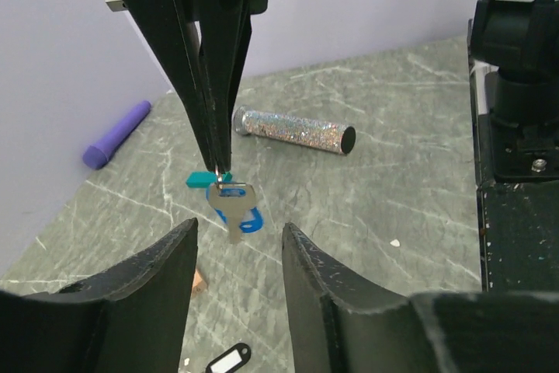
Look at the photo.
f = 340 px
A tray lid slides in from the camera's right side. Which is hidden last: the teal block located at column 199, row 179 or the glittered cylinder located at column 321, row 135?
A) the glittered cylinder
B) the teal block
B)
If a person looks straight into the lens, is the glittered cylinder located at column 321, row 135 on their left side relative to the teal block located at column 199, row 179?
A) yes
B) no
A)
